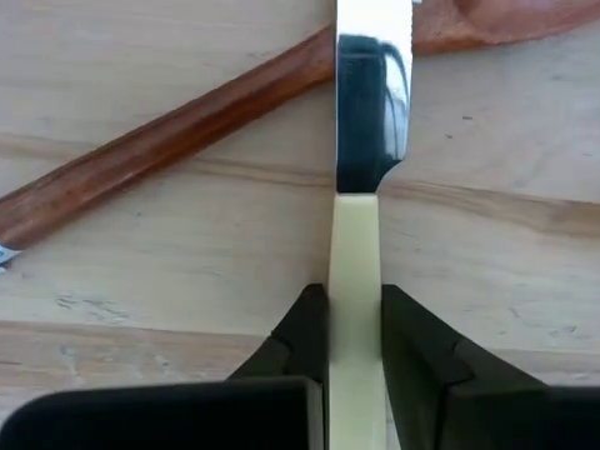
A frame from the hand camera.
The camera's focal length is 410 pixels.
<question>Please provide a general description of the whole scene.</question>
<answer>A knife with a shiny metal blade and a reddish-brown wooden utensil are visible over a light wooden surface. The knife is upright in the view, and the wooden utensil lies diagonally behind it. Dark gripper fingers are visible at the bottom of the photo.</answer>
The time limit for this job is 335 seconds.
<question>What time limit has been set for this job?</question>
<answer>The time limit set for this job is 335 seconds.</answer>
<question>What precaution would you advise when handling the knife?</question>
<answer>The knife should be held by its handle, with the blade kept directed away from people.</answer>
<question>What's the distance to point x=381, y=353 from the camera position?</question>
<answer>9.6 cm</answer>
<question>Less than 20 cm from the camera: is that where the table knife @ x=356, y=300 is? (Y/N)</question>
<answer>Y</answer>
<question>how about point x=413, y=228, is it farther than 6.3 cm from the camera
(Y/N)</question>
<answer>Y</answer>
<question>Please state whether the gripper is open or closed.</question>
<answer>The gripper appears to be closed around a pale, cream-coloured handle.</answer>
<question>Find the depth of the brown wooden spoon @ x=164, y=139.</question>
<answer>9.1 cm</answer>
